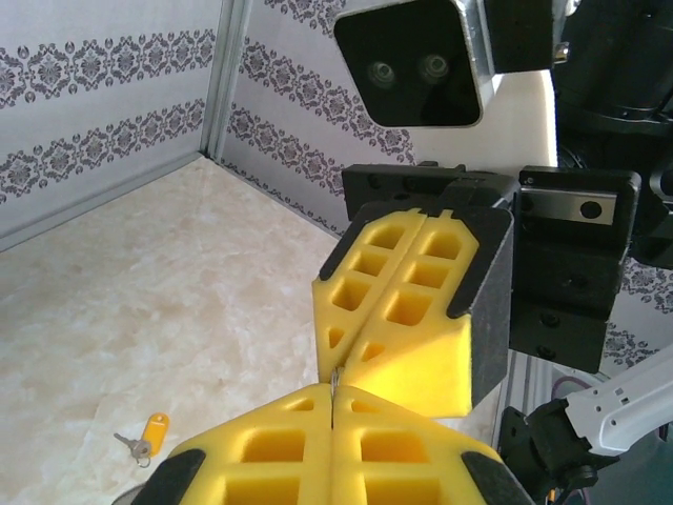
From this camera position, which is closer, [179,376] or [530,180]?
[530,180]

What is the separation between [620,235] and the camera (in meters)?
0.130

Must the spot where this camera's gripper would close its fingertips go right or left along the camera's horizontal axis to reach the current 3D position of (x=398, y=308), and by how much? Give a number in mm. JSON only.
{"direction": "right", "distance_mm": 18}

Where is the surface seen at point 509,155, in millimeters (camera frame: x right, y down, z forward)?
(64, -36, 147)

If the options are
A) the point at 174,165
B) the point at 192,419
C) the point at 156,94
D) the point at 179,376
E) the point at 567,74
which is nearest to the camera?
the point at 567,74

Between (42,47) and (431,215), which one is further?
(42,47)

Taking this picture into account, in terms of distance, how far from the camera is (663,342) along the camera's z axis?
0.703 metres

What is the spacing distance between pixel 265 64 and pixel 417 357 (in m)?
0.792

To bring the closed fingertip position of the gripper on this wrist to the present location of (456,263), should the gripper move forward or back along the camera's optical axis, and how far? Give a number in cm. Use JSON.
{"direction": "forward", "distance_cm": 2.0}

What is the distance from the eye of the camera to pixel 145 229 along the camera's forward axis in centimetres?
66.4

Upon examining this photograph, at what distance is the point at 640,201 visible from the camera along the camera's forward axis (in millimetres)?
198

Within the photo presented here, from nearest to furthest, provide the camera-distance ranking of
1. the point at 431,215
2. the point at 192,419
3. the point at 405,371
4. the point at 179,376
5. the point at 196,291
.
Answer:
the point at 405,371
the point at 431,215
the point at 192,419
the point at 179,376
the point at 196,291

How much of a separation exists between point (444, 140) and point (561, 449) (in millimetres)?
469

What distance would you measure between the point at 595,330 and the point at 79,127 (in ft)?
2.280

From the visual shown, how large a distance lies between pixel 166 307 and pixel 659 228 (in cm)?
54.6

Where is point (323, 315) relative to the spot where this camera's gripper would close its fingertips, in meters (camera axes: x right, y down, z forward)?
(-0.003, -0.017, 0.027)

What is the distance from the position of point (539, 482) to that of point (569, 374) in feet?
0.996

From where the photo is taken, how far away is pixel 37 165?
1.905 feet

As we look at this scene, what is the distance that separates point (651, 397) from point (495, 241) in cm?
44.2

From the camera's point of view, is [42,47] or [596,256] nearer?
[596,256]

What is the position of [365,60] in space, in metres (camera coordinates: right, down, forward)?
(0.011, -0.059, 0.124)

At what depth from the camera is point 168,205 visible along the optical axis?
72.1 cm

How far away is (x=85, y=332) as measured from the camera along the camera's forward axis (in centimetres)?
50.8

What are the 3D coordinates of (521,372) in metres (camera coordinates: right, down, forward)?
(0.333, 0.203, 0.714)

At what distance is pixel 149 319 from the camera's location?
551 millimetres

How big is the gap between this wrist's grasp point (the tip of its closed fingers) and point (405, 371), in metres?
0.022

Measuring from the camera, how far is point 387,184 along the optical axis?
16.2 centimetres
